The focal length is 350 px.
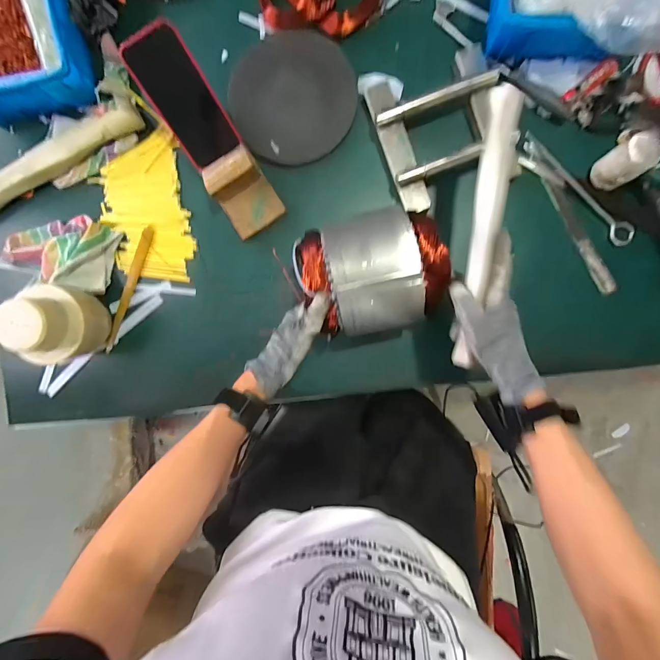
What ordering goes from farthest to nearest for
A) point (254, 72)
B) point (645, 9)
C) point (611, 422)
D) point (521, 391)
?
1. point (611, 422)
2. point (254, 72)
3. point (645, 9)
4. point (521, 391)

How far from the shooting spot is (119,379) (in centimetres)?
58.5

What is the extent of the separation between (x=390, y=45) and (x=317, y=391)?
55.1 centimetres

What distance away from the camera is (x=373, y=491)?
38.1 cm

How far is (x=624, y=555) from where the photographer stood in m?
0.28

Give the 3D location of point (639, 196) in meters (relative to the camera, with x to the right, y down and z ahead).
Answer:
(0.441, -0.190, 0.500)

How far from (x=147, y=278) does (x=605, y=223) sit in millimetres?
706

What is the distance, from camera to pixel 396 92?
52.7 cm

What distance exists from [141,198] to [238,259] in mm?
182

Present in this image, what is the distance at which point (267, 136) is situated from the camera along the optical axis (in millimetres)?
536

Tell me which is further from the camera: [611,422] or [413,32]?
[611,422]

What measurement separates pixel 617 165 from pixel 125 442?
116.5 cm

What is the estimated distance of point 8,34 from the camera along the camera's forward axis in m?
0.52

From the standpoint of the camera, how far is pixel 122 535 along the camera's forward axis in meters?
0.29

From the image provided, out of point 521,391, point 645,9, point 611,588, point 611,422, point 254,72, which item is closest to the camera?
point 611,588

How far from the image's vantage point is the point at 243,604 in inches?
7.74

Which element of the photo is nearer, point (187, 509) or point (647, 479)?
point (187, 509)

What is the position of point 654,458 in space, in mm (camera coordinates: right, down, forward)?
(1161, 458, 1255)

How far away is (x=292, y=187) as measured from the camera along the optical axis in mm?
542

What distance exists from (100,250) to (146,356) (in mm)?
181

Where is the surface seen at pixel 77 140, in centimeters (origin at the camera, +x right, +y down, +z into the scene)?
(-38.2, -28.6, 53.0)

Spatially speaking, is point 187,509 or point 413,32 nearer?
point 187,509

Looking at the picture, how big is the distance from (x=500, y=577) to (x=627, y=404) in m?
0.74
